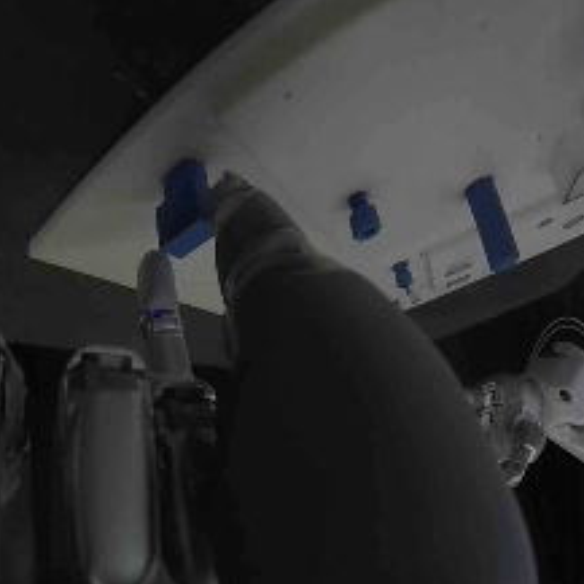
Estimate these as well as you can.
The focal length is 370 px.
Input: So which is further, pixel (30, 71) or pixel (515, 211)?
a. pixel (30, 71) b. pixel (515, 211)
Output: b
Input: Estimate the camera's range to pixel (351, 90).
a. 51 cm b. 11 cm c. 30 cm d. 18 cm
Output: b
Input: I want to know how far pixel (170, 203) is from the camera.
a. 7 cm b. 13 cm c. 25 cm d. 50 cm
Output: b
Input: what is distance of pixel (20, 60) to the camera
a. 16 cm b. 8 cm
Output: b
